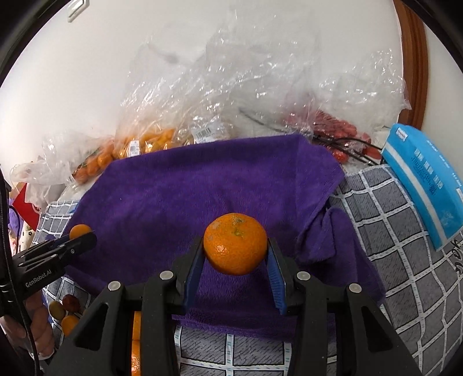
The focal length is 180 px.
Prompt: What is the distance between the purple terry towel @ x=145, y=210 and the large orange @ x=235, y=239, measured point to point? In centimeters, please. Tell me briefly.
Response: ~15.9 centimeters

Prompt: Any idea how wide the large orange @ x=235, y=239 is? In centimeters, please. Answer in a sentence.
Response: My estimate is 3.8 centimeters.

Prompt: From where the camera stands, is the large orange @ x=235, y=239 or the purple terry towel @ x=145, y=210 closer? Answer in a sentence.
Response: I'd say the large orange.

